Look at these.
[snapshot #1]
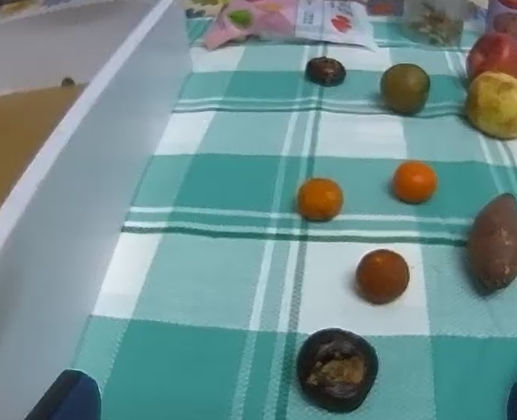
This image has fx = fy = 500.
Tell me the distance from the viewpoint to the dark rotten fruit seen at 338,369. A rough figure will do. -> 230 mm
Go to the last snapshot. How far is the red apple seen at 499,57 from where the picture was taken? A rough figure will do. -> 440 mm
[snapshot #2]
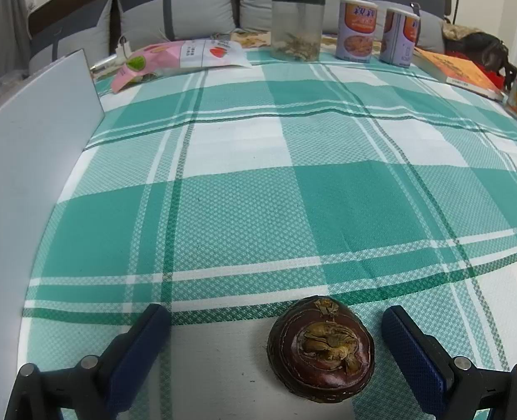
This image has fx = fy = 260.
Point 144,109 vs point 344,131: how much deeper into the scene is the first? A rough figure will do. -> 58 mm
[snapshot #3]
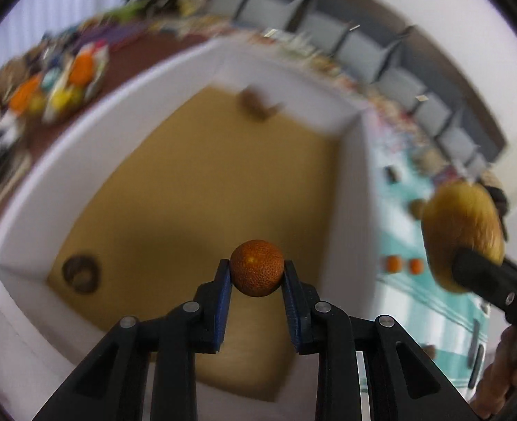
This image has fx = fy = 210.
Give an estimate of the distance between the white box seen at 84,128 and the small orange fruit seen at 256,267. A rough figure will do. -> 195 mm
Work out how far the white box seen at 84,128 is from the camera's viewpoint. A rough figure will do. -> 138 mm
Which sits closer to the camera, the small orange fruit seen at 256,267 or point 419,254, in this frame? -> The small orange fruit seen at 256,267
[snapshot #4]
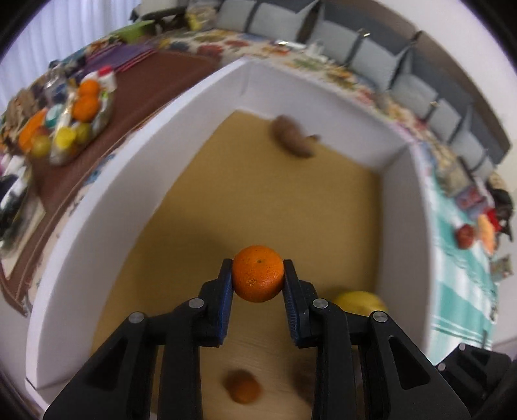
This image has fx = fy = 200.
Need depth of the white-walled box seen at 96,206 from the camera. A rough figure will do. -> 104 mm
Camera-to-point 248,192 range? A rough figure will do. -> 242 mm
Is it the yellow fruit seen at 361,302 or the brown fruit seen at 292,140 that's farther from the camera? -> The brown fruit
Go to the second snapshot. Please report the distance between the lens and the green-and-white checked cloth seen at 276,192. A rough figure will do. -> 158 mm
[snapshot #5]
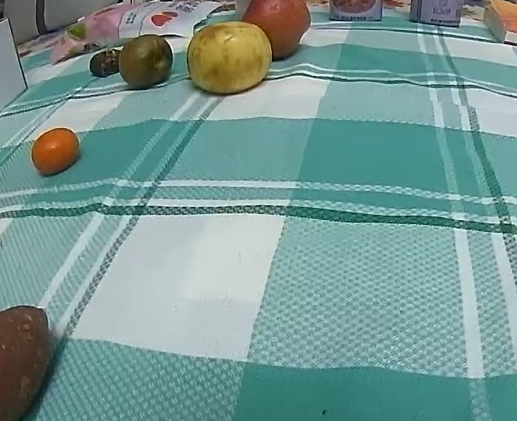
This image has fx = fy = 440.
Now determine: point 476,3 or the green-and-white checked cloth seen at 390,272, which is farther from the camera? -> Point 476,3
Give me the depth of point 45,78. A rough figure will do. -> 509 mm
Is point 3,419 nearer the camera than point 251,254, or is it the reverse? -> Point 3,419
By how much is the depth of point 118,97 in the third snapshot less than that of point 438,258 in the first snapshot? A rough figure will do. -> 143 mm
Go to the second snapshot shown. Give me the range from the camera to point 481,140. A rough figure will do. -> 212 mm
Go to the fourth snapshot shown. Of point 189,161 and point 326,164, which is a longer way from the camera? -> Point 326,164
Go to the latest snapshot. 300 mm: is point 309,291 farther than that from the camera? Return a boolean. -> False
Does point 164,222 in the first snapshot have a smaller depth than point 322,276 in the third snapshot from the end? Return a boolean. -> False
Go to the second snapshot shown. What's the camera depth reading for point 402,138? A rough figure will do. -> 199 mm
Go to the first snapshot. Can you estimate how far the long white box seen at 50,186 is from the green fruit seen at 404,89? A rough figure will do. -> 320 mm
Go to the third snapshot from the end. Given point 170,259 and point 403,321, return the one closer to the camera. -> Point 170,259
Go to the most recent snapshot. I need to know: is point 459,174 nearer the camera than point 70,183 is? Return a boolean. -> True
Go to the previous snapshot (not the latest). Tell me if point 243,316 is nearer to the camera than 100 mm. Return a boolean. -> False
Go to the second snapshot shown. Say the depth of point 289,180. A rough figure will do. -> 164 mm
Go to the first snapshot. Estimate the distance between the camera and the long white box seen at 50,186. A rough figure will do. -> 251 mm
